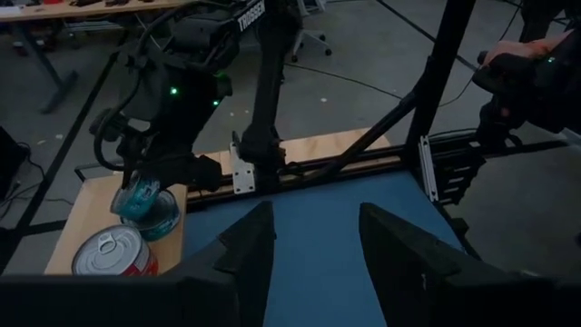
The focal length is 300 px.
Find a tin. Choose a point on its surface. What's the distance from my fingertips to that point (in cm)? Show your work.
Where the fingertips would meet: at (319, 217), depth: about 11.0 cm
Tin: at (113, 253), depth: about 37.3 cm
Forward = object depth - fingertip depth = 37.3 - 11.0 = 26.3 cm
Right of the fingertips: about -23.9 cm
Down from the fingertips: about 9.3 cm
Total distance = sqrt(forward^2 + right^2 + down^2) = sqrt(26.3^2 + (-23.9)^2 + 9.3^2) = 36.7 cm
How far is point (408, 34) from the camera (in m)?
3.554
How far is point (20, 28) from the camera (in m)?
2.310
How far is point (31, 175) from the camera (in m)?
1.978
